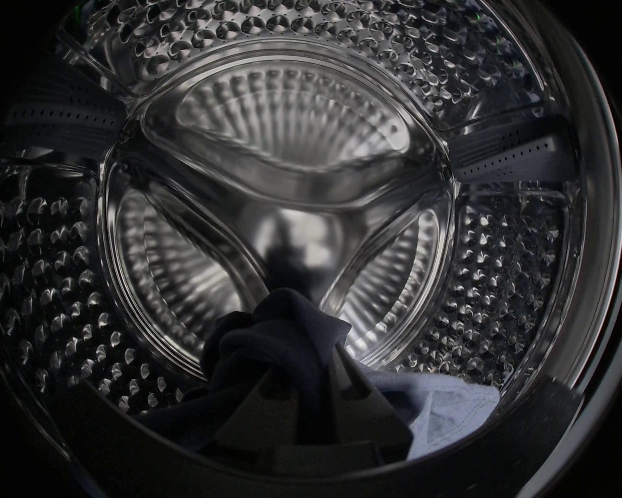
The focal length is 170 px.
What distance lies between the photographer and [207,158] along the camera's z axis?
0.431 ft

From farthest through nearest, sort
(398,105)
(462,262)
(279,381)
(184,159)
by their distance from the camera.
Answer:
1. (462,262)
2. (398,105)
3. (184,159)
4. (279,381)

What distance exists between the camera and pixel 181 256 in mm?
142

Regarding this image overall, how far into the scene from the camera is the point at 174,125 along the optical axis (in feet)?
0.41

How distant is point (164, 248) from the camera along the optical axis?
0.14 metres

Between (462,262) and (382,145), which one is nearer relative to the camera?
(382,145)

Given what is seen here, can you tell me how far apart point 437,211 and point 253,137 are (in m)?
0.24

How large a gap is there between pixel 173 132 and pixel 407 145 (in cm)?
26.9

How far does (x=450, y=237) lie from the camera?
0.657ft

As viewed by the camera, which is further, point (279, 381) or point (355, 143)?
point (355, 143)

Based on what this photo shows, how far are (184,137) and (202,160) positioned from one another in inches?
1.58

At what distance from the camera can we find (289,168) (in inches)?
5.86

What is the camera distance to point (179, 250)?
140 mm

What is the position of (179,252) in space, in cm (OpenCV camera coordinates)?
(-13.0, 0.4, 14.1)

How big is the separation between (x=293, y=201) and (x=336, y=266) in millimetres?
76

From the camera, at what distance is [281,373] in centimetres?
6.0

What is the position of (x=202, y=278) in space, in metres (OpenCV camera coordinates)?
(-0.108, 0.031, 0.151)
